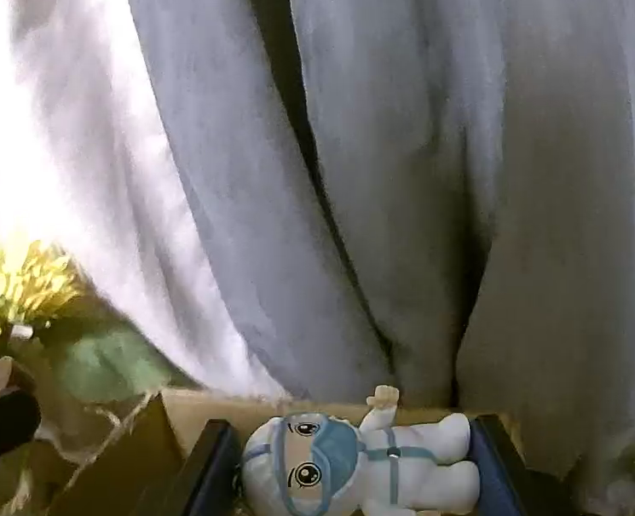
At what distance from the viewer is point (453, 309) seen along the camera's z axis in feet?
1.057

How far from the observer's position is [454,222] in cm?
31.1

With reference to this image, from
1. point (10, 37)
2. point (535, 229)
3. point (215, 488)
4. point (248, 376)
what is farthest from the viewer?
point (248, 376)

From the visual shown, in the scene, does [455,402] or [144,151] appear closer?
[455,402]

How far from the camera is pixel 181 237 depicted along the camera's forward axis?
422 millimetres

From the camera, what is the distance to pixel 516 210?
0.233m

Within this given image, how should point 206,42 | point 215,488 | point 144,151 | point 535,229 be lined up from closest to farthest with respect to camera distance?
point 215,488 < point 535,229 < point 206,42 < point 144,151

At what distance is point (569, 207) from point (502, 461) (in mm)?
171

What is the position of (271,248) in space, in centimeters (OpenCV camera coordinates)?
(-2.7, -0.6, 30.8)

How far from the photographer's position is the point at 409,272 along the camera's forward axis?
1.032 ft

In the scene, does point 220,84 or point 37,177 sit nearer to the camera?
point 220,84

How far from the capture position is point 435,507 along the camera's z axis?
96 millimetres

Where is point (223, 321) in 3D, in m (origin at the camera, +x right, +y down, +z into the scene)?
(-0.081, 0.054, 0.445)

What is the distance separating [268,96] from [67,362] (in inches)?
8.98

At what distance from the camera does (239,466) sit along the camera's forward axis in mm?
105

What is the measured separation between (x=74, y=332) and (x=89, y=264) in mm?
52

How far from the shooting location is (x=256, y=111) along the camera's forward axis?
0.901 ft

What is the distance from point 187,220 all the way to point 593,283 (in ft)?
1.021

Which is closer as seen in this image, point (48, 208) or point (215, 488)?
point (215, 488)

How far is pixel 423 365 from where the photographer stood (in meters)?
0.338

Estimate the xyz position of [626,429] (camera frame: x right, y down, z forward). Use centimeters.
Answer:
(23.3, 12.7, 33.2)

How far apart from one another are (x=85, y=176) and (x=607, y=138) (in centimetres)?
33.3

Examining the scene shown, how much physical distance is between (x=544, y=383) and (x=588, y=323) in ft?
0.151
